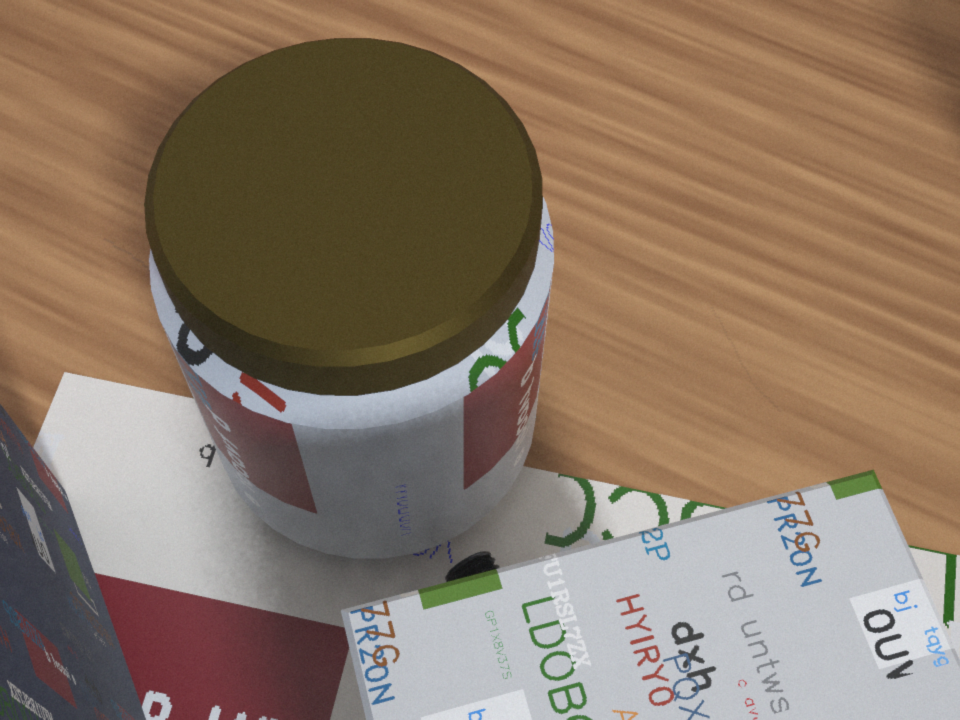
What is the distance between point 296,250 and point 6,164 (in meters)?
0.16

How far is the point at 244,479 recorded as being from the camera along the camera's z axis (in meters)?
0.27

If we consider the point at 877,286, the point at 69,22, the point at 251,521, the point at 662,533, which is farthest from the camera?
the point at 69,22

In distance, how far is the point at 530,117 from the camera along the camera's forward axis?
35.2 centimetres

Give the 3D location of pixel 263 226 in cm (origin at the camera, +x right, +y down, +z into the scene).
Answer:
(-3.7, -2.3, 21.9)

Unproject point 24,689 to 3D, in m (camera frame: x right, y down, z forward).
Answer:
(-0.062, 0.045, 0.174)

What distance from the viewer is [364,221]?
0.721 feet

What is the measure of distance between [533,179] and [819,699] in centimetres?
11.3

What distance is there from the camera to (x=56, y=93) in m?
0.35

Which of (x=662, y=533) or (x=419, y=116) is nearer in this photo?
(x=662, y=533)

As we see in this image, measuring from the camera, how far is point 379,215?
0.22m

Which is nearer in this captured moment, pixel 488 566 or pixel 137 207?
pixel 488 566

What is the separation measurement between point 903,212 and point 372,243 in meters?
0.18

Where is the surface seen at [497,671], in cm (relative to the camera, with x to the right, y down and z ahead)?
(0.2, 3.5, 14.1)

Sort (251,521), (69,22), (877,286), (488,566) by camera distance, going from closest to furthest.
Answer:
(488,566) → (251,521) → (877,286) → (69,22)

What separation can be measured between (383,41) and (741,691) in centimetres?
14.5

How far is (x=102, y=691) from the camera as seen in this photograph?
0.23m

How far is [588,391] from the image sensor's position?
1.027ft

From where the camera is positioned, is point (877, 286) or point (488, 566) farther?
point (877, 286)

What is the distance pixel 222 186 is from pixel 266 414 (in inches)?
1.60

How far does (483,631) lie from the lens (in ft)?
0.47

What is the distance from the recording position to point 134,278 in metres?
0.33

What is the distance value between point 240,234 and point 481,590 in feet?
0.32
